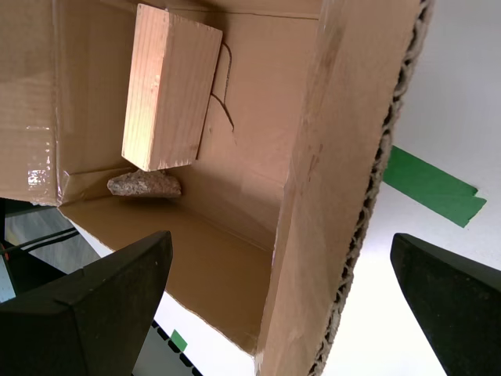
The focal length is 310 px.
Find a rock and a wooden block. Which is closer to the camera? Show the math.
Rock: pixel (139, 183), depth ≈ 29.1 cm
Wooden block: pixel (176, 48), depth ≈ 22.5 cm
Comparison: 22.5 < 29.1
Answer: wooden block
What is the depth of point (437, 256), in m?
0.085
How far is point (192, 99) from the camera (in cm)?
26.1
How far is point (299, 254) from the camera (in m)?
0.094
